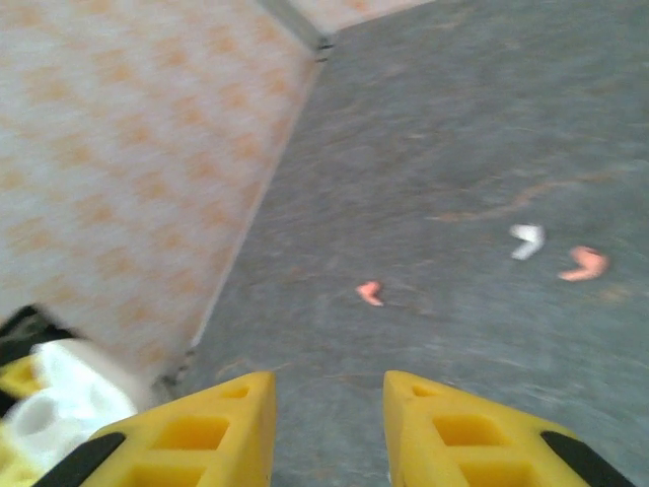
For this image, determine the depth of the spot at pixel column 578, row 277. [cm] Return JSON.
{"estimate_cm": 31}

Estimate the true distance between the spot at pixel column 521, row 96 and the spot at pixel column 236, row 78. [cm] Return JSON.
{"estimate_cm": 51}

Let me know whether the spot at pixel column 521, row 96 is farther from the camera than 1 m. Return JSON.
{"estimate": false}

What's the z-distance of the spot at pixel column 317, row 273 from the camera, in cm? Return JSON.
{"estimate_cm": 53}

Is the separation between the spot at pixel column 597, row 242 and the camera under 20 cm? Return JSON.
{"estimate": false}

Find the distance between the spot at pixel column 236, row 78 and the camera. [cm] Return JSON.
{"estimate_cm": 72}

